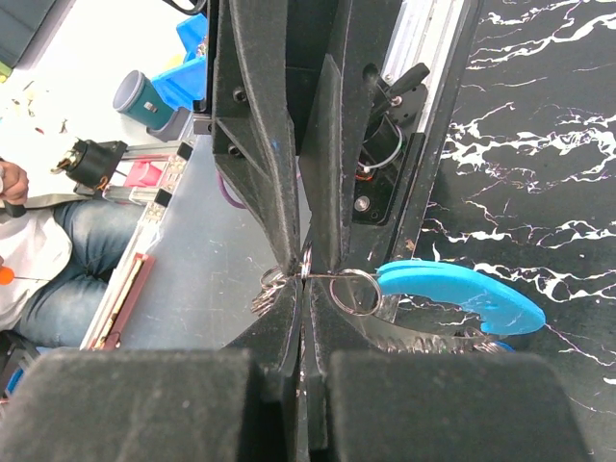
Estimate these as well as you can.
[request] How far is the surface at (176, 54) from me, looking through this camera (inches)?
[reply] 88.2 in.
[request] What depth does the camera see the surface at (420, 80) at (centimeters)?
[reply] 44.5 cm.
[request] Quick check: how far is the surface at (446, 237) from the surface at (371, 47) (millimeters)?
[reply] 281 mm.
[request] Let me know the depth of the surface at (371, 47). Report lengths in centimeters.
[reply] 14.8 cm.
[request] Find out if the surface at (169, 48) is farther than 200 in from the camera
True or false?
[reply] False.
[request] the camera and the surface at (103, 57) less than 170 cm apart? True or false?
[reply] False.
